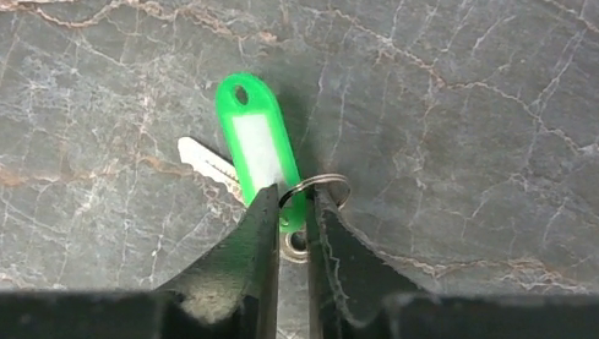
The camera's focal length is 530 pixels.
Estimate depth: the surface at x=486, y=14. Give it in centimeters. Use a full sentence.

The estimated depth of the surface at x=486, y=14 from the camera is 15.0 cm.

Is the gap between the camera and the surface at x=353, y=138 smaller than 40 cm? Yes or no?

yes

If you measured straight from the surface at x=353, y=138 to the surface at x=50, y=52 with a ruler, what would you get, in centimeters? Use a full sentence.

The surface at x=353, y=138 and the surface at x=50, y=52 sit about 9.6 cm from each other.

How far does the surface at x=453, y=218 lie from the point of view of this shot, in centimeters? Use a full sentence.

Along the camera's viewing axis, the surface at x=453, y=218 is 16.1 cm out.

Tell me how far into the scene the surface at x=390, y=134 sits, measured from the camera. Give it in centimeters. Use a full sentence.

The z-distance from the camera to the surface at x=390, y=134 is 15.8 cm.

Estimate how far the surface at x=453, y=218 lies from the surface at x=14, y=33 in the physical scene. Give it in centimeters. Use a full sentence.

A straight line from the surface at x=14, y=33 to the surface at x=453, y=218 would be 14.5 cm long.

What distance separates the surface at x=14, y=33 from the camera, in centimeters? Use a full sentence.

The surface at x=14, y=33 has a depth from the camera of 15.9 cm.

